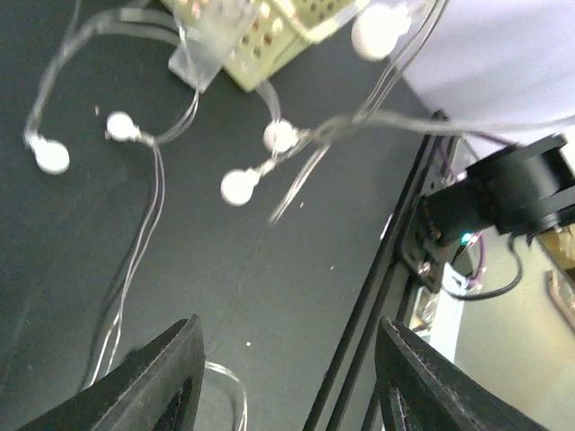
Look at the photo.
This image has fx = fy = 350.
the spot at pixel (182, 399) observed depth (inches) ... 3.2
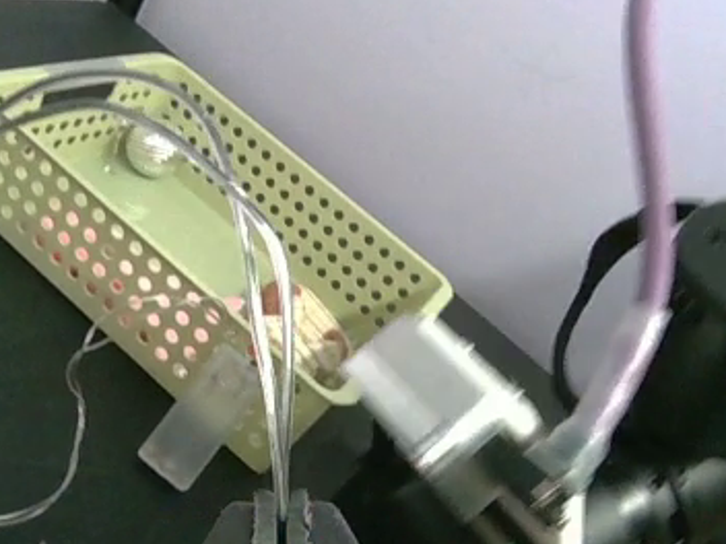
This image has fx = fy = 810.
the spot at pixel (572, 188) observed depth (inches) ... 30.5
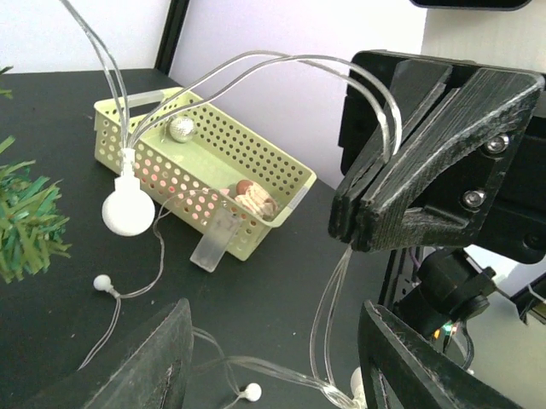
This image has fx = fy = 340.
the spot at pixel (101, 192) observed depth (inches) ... 17.4
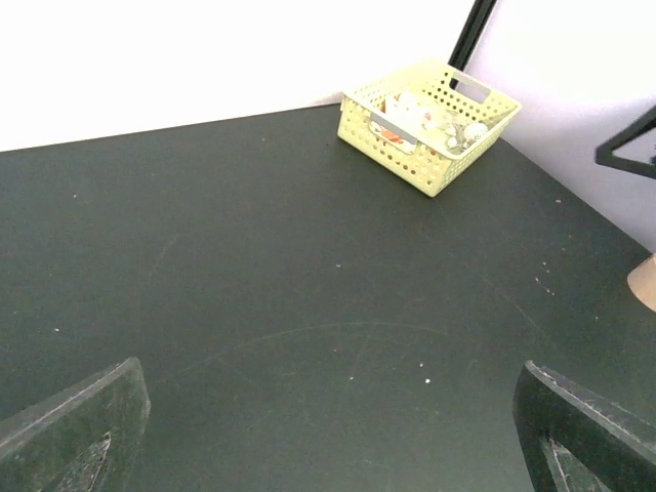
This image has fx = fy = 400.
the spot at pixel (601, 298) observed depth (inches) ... 21.5
